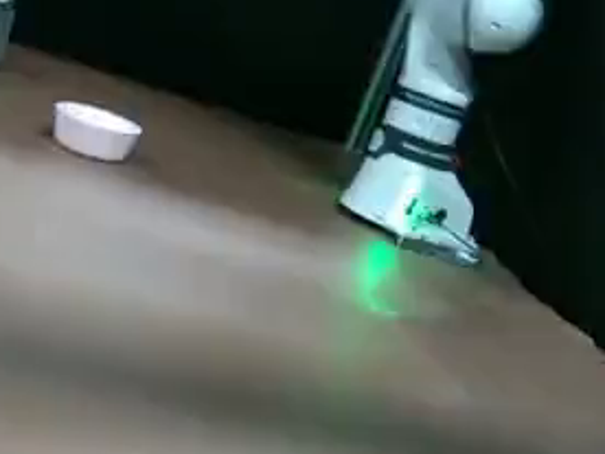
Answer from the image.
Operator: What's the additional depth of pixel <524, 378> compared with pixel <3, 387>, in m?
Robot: About 0.394 meters further away.
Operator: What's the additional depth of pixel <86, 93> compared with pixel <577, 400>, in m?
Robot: About 0.627 meters further away.
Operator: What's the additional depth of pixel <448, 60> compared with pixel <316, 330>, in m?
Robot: About 0.468 meters further away.
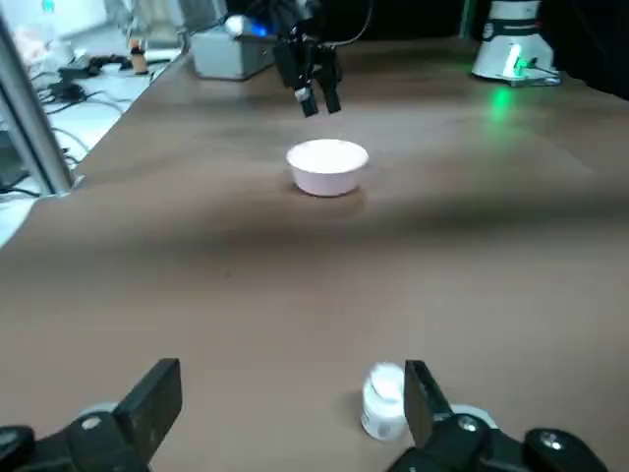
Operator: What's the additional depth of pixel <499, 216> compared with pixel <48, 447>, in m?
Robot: About 0.416 meters further away.
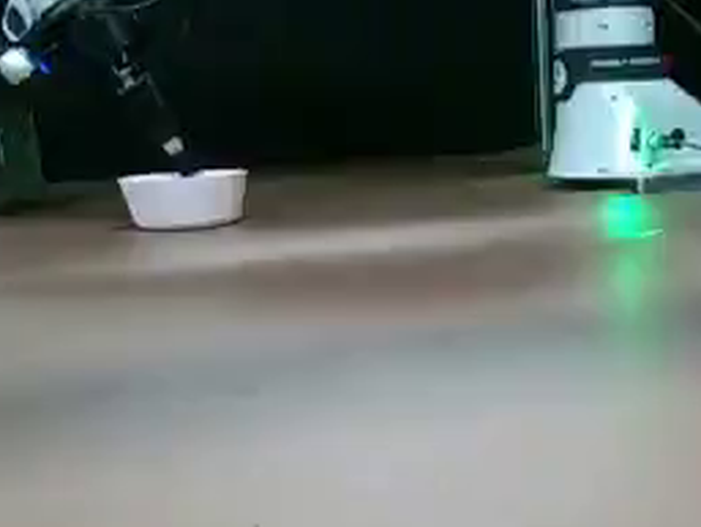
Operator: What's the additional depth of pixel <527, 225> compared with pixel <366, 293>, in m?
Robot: About 0.243 meters further away.
